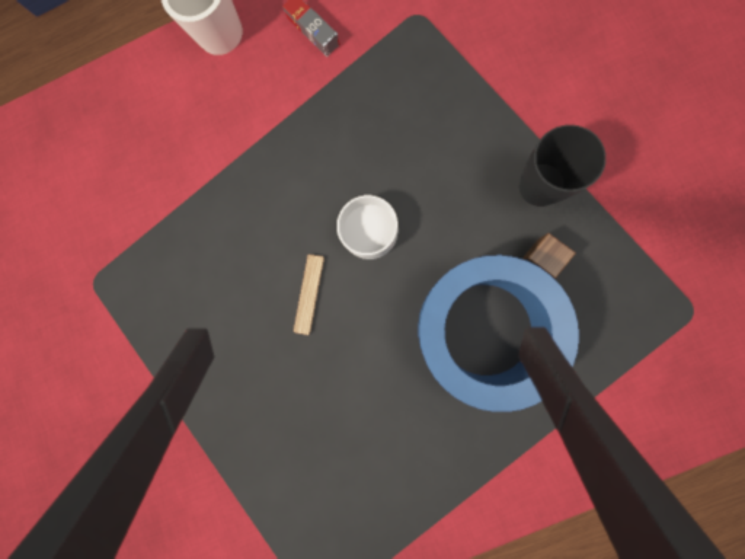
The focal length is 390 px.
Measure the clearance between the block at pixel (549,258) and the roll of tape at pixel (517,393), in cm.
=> 0.7
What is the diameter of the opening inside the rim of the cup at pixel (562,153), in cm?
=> 4.6
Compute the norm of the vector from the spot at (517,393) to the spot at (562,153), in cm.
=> 19.0
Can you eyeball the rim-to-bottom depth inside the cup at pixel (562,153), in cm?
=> 5.7
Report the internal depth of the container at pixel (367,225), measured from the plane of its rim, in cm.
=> 2.2
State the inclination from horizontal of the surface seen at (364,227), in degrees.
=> 0
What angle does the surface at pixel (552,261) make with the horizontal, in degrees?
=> 0
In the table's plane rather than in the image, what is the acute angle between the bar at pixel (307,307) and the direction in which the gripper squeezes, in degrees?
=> 80
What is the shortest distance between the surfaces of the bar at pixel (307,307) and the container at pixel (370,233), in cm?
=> 2.3
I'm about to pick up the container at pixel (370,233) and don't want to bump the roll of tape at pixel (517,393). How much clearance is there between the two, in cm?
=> 4.9
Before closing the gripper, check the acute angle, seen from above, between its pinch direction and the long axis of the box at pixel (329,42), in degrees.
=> 47
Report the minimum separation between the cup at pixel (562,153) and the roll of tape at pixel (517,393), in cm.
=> 5.2
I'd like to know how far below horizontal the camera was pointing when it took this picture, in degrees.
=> 83
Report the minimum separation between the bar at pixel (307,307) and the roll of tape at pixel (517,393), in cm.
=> 9.1
